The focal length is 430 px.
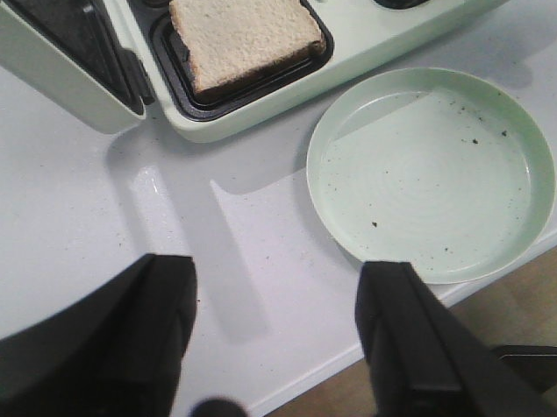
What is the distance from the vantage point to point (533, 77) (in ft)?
1.220

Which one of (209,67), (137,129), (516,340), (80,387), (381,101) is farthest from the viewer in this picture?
(516,340)

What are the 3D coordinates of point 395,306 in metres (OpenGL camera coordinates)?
(0.025, -0.021, -0.094)

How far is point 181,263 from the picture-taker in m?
0.111

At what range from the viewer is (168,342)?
0.280ft

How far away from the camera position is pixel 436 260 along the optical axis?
32.6 centimetres

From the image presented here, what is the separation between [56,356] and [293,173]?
1.008 feet

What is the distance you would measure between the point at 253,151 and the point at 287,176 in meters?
0.040

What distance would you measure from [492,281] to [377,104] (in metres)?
0.170

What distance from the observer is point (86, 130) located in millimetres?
411

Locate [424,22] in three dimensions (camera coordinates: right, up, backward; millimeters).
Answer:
(116, 148, -338)

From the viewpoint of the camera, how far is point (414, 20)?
0.338m

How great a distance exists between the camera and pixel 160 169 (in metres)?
0.386

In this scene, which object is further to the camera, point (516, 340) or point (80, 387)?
point (516, 340)

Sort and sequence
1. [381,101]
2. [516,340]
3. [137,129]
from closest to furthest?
[381,101] < [137,129] < [516,340]

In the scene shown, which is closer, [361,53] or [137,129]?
[361,53]

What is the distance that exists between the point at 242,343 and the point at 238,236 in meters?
0.084

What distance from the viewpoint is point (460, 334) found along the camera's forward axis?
0.084 m

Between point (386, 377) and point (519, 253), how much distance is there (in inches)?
10.27

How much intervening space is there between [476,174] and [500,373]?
301 mm

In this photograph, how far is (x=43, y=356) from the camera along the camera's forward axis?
69 millimetres

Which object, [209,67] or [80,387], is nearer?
[80,387]

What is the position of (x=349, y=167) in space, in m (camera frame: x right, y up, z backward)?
(0.060, 0.034, -0.360)
